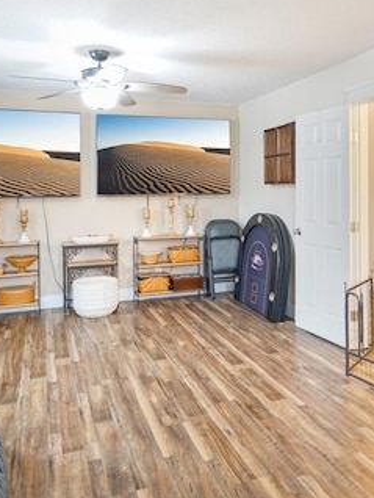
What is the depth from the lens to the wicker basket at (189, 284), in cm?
575.4
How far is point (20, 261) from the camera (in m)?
5.04
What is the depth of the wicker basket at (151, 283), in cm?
562.5
